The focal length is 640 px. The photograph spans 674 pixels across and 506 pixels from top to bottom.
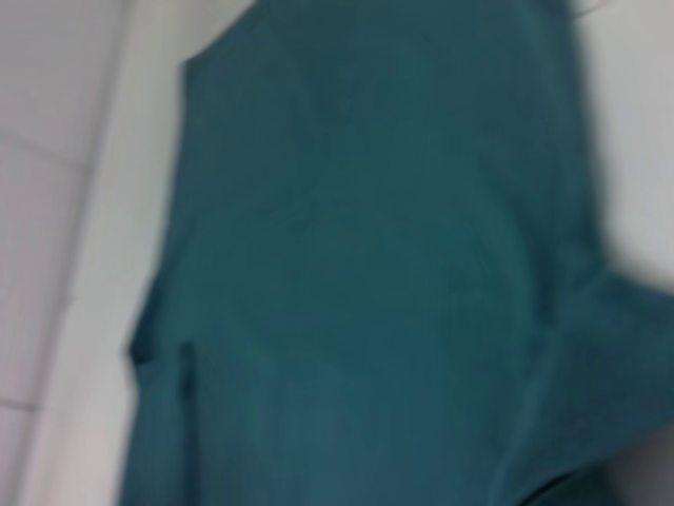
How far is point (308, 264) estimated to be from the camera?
0.51 meters

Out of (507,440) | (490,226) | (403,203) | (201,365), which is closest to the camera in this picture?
(507,440)

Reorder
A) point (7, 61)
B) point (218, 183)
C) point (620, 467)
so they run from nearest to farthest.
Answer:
point (620, 467), point (218, 183), point (7, 61)

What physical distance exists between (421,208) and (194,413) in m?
0.28

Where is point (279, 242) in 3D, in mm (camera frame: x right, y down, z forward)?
(-55, -11, 547)

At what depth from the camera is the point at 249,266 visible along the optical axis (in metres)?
0.57

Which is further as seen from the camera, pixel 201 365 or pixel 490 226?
pixel 201 365

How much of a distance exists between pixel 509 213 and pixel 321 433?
0.19m

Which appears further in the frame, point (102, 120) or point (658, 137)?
point (102, 120)

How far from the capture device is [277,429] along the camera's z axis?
46.8 cm

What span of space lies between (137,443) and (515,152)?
0.45m

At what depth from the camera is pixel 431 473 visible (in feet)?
1.15

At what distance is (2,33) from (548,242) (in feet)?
3.11

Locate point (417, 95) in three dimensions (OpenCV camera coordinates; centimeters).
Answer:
(5.5, -11.8, 47.1)

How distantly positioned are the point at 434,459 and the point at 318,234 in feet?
0.70

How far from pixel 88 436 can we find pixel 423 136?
20.64 inches

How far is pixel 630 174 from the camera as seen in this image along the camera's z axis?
32.5 centimetres

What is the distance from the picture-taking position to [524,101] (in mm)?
385

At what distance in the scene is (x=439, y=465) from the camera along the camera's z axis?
349mm

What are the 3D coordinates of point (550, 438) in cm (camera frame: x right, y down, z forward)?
(9.8, 8.6, 30.5)

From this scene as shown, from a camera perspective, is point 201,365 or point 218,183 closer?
point 201,365

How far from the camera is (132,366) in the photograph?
0.66 m

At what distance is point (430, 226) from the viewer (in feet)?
1.35
